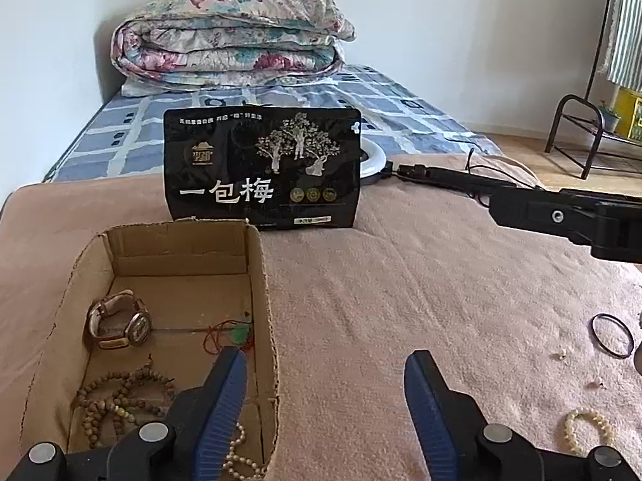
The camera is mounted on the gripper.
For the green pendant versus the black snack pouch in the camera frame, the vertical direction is down.
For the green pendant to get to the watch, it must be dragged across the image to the left.
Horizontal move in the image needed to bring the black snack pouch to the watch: left.
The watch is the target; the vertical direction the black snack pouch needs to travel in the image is down.
